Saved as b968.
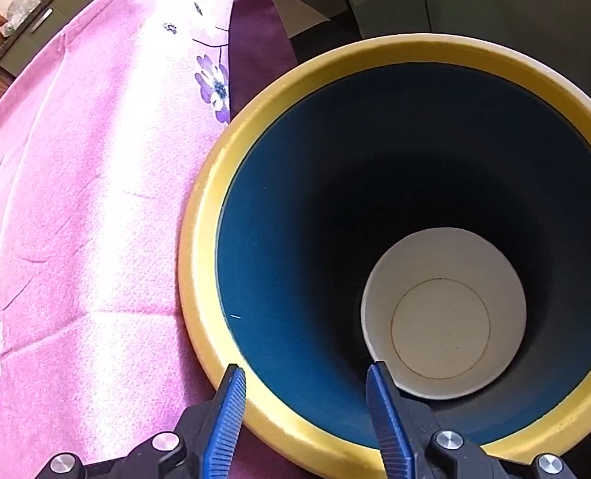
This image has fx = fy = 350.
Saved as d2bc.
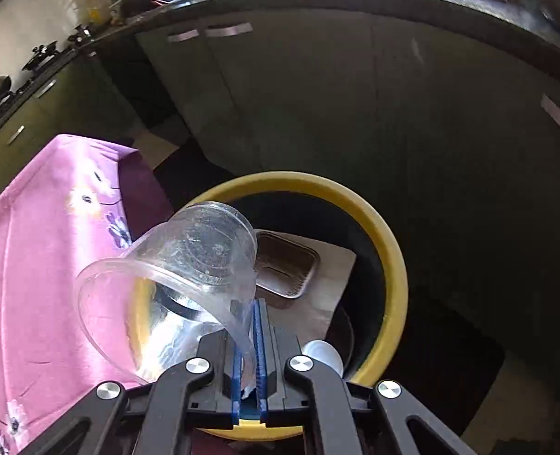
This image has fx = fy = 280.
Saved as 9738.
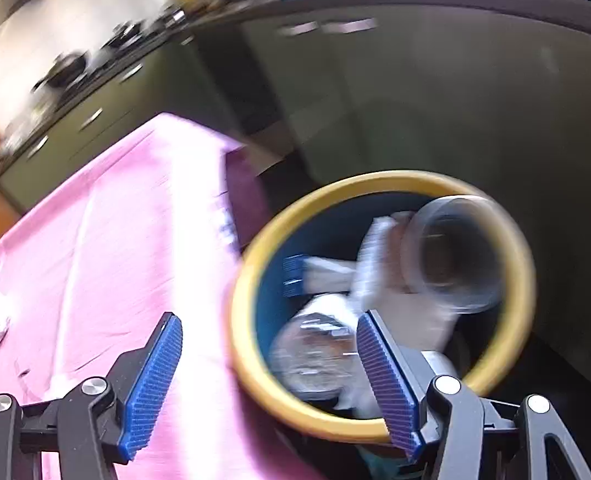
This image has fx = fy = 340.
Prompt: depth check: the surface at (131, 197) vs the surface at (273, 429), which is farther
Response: the surface at (131, 197)

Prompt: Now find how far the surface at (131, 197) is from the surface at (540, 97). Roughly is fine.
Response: 21 in

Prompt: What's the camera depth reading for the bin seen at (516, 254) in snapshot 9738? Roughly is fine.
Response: 8 in

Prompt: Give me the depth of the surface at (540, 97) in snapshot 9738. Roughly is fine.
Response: 13 in

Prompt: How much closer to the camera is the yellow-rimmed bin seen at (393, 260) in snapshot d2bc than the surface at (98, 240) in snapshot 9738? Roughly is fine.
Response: 6 in

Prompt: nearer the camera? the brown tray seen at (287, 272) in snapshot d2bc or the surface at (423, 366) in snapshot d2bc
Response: the brown tray seen at (287, 272) in snapshot d2bc

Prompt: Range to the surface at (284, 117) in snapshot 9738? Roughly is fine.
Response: 45 in

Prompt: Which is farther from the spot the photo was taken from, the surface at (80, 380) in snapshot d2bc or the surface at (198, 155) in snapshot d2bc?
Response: the surface at (198, 155) in snapshot d2bc

